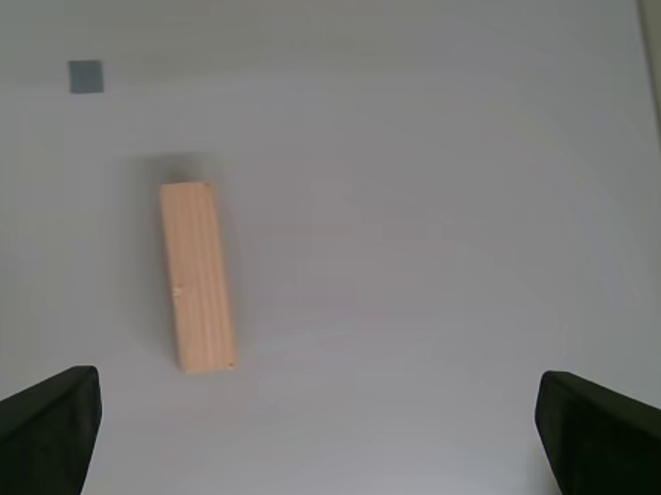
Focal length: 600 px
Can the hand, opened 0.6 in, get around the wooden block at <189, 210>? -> no
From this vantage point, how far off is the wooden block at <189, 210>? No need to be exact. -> around 15 in
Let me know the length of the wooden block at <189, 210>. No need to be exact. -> around 5 in
